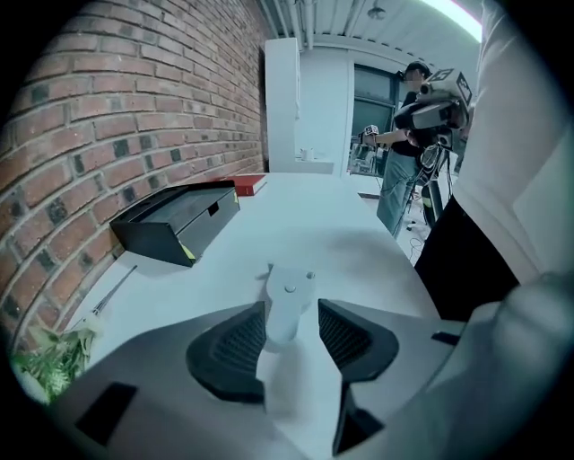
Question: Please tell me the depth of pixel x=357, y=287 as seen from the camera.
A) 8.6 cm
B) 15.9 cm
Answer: B) 15.9 cm

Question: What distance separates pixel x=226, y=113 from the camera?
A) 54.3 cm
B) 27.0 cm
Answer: A) 54.3 cm

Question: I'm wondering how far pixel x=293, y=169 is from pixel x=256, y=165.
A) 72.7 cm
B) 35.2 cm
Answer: B) 35.2 cm

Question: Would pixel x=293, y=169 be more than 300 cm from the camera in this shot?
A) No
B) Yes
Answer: A) No

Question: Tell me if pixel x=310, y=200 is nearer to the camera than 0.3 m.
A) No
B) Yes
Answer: A) No

